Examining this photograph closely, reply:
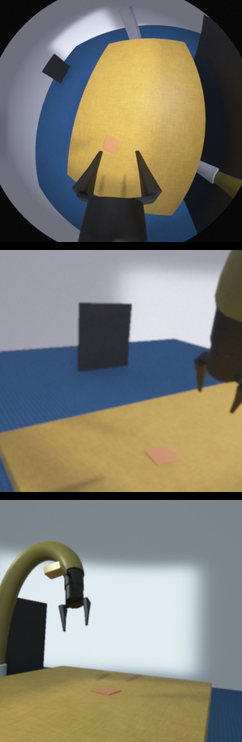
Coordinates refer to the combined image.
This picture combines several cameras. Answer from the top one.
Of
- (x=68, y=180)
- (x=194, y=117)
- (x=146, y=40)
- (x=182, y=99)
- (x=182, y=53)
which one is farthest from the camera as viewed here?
(x=68, y=180)

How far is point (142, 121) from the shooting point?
12.58 inches

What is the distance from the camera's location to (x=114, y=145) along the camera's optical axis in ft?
1.10

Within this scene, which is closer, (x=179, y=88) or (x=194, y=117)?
(x=194, y=117)

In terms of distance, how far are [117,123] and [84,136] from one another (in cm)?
19.0

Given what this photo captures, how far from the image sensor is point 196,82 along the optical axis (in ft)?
0.86

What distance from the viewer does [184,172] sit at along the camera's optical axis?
0.22m

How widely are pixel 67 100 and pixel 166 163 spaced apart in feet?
7.99

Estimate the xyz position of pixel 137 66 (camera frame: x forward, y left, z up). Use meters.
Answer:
(0.380, -0.091, 0.290)

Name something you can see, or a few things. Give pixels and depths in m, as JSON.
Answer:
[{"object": "tile", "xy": [111, 144], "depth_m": 0.340}]

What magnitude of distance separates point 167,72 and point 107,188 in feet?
2.01

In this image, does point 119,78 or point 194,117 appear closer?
point 194,117

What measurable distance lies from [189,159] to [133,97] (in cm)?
34.8

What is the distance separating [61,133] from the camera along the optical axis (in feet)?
5.79

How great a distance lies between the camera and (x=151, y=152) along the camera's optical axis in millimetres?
284

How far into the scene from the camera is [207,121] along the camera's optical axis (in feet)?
1.06

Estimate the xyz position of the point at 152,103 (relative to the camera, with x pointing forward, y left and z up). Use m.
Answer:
(0.319, -0.127, 0.070)

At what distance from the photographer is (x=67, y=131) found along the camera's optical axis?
168.7 centimetres
